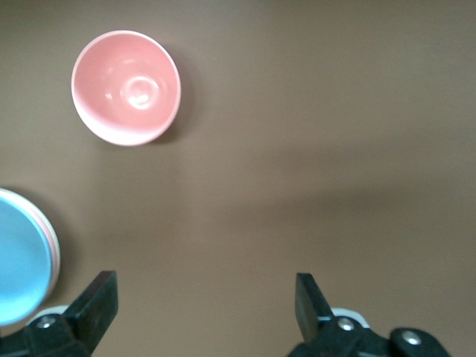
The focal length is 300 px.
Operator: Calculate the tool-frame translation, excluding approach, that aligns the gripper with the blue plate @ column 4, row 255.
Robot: 32.7 centimetres to the left, then 10.3 centimetres down
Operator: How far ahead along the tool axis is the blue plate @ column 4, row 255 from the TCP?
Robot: 28.4 centimetres
